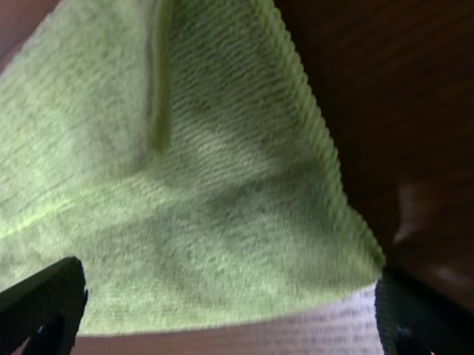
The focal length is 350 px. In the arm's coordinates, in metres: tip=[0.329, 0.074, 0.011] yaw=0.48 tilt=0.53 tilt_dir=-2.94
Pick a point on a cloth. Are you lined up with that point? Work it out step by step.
Cloth: pixel (136, 157)
Going straight down, the gripper lands at: (254, 260)
Error right in the image ~ -0.044 m
Error up in the image ~ 0.028 m
Image right, in the arm's axes = (cos(yaw), sin(yaw)) = (cos(0.48), sin(0.48)) = (0.887, 0.462)
Image up, in the arm's axes = (-sin(yaw), cos(yaw)) = (-0.462, 0.887)
Move = error right * image right + error up * image up = -0.044 * (0.887, 0.462) + 0.028 * (-0.462, 0.887) = (-0.052, 0.005) m
New position = tip + move = (0.329, 0.074) + (-0.052, 0.005) = (0.277, 0.079) m
Distance to move = sqrt((-0.052)**2 + 0.005**2) = 0.052 m
Lined up (within 0.02 m)? 0.052 >= 0.02, so no
